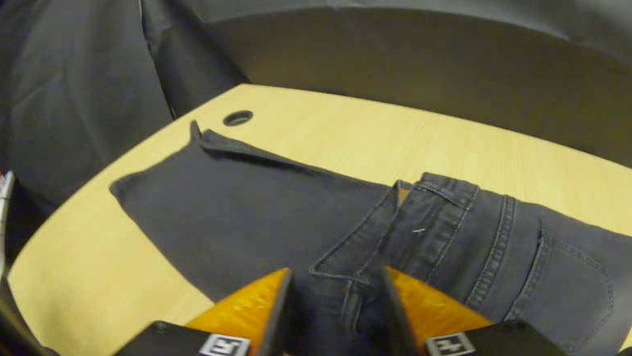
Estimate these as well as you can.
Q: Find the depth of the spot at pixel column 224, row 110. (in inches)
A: Around 18.3 in.
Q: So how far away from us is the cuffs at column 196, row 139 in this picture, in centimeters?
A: That's 36.4 cm.
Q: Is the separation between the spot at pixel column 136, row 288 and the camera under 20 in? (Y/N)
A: Y
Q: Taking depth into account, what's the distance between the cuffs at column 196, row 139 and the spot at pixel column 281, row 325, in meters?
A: approx 0.342 m
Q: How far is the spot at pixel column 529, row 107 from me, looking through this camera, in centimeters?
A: 26.6 cm from the camera.
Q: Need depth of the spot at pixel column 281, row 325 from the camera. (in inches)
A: Maybe 3.9 in.
